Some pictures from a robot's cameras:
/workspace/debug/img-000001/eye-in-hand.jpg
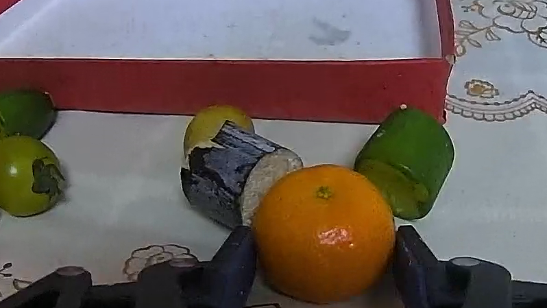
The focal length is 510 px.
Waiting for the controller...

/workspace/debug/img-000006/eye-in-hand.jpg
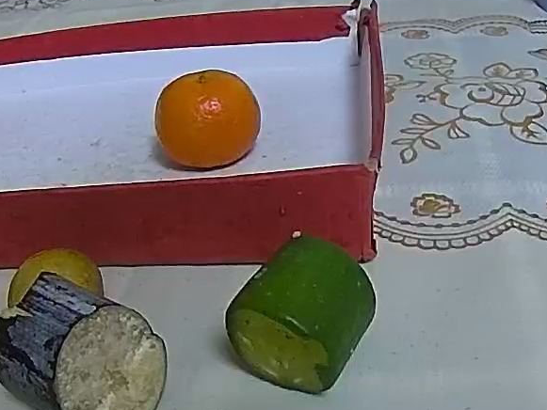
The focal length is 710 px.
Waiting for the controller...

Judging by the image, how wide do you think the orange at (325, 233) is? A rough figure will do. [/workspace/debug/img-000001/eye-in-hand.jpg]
36 mm
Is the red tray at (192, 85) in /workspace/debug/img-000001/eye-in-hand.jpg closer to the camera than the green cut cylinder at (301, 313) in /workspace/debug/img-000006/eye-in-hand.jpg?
nope
